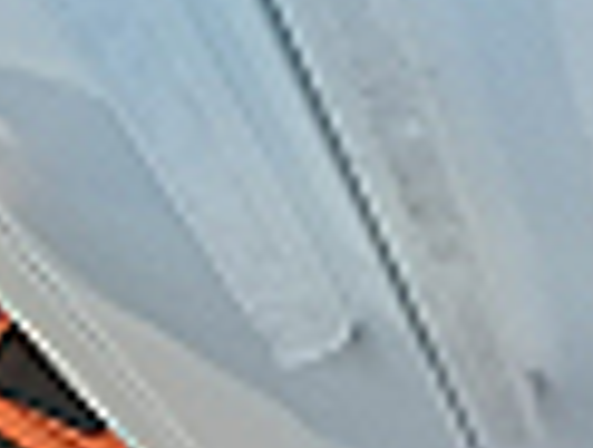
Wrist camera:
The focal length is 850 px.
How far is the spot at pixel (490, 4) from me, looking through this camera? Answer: Looks like 18.9 centimeters.
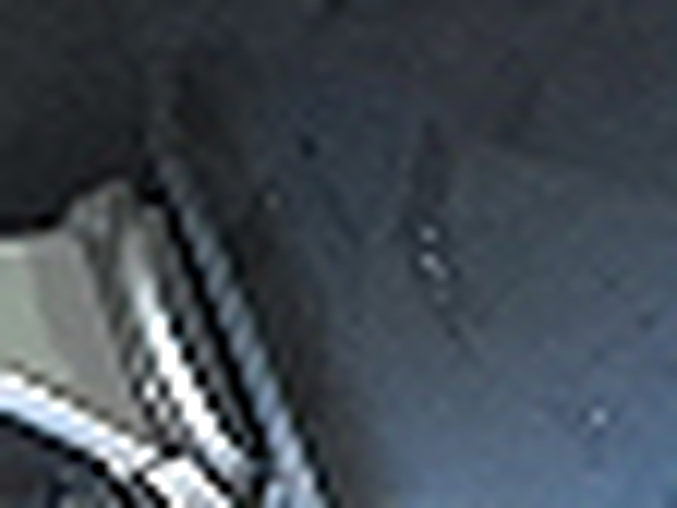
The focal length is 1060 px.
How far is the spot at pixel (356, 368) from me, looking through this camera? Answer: Looks like 40.1 centimeters.
